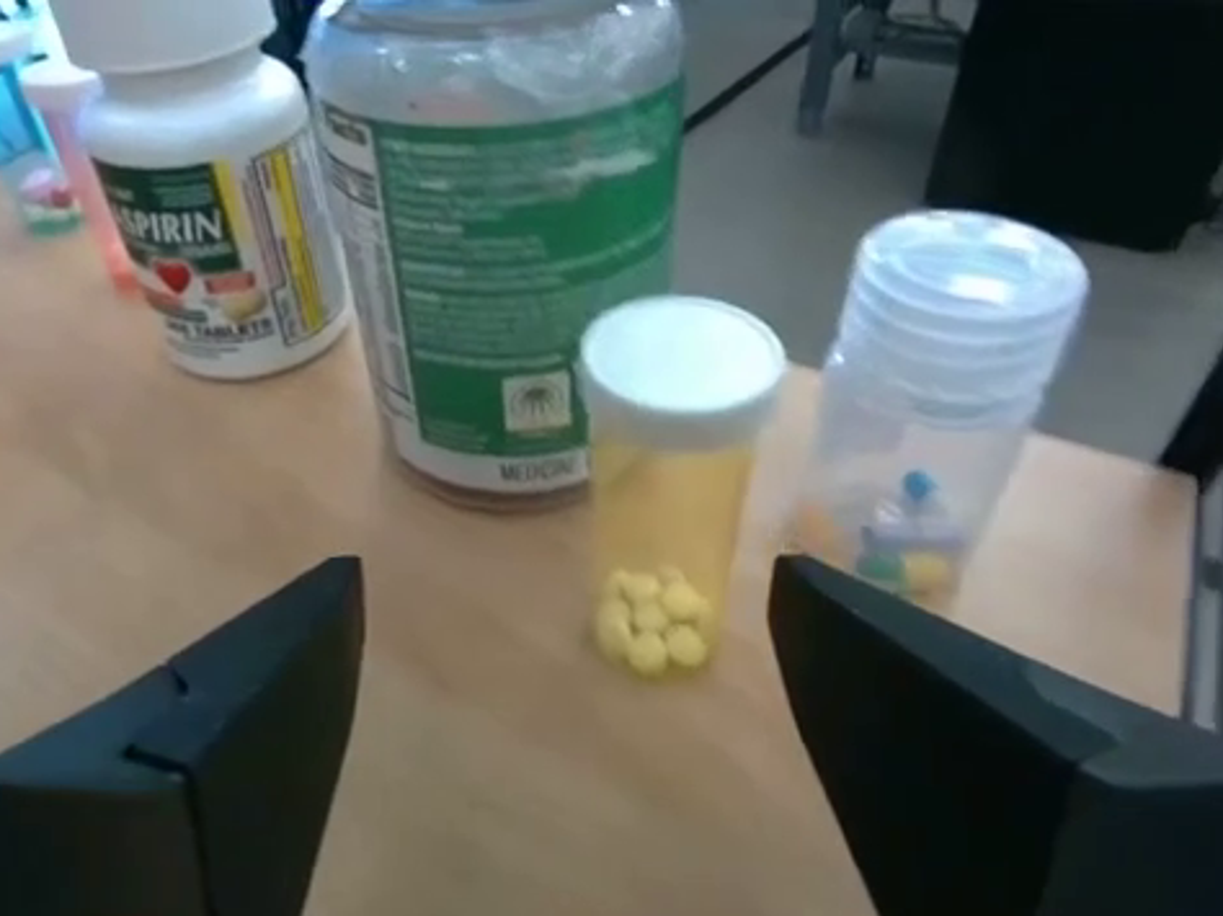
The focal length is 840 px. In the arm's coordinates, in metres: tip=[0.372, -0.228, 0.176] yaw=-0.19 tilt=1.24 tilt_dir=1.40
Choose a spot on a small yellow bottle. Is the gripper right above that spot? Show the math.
Small yellow bottle: at (674, 483)
Going straight down, the gripper lands at: (592, 761)
Gap right in the picture ≈ 0.013 m
Gap up in the picture ≈ 0.016 m
Picture right, in the arm's axes = (cos(yaw), sin(yaw)) = (cos(-0.19), sin(-0.19)) = (0.982, -0.189)
Picture up, in the arm's axes = (-sin(yaw), cos(yaw)) = (0.189, 0.982)
Move = gap right × picture right + gap up × picture up = 0.013 × (0.982, -0.189) + 0.016 × (0.189, 0.982) = (0.016, 0.013) m
New position = tip + move = (0.372, -0.228) + (0.016, 0.013) = (0.388, -0.215) m
Length of the move = √(0.016² + 0.013²) = 0.021 m
Lined up (within 0.02 m)? 0.021 ≥ 0.02, so no
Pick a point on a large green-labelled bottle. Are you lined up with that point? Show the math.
Large green-labelled bottle: at (501, 236)
Going straight down, the gripper lands at: (592, 761)
Gap right in the picture ≈ -0.009 m
Gap up in the picture ≈ 0.049 m
Picture right, in the arm's axes = (cos(yaw), sin(yaw)) = (cos(-0.19), sin(-0.19)) = (0.982, -0.189)
Picture up, in the arm's axes = (-sin(yaw), cos(yaw)) = (0.189, 0.982)
Move = gap right × picture right + gap up × picture up = -0.009 × (0.982, -0.189) + 0.049 × (0.189, 0.982) = (0.000, 0.050) m
New position = tip + move = (0.372, -0.228) + (0.000, 0.050) = (0.372, -0.178) m
Length of the move = √(0.000² + 0.050²) = 0.050 m
Lined up (within 0.02 m)? 0.050 ≥ 0.02, so no
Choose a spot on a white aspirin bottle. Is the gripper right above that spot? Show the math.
White aspirin bottle: at (210, 218)
Going straight down, the gripper lands at: (592, 761)
Gap right in the picture ≈ -0.075 m
Gap up in the picture ≈ 0.103 m
Picture right, in the arm's axes = (cos(yaw), sin(yaw)) = (cos(-0.19), sin(-0.19)) = (0.982, -0.189)
Picture up, in the arm's axes = (-sin(yaw), cos(yaw)) = (0.189, 0.982)
Move = gap right × picture right + gap up × picture up = -0.075 × (0.982, -0.189) + 0.103 × (0.189, 0.982) = (-0.054, 0.115) m
New position = tip + move = (0.372, -0.228) + (-0.054, 0.115) = (0.318, -0.113) m
Length of the move = √((-0.054)² + 0.115²) = 0.127 m
Lined up (within 0.02 m)? 0.127 ≥ 0.02, so no
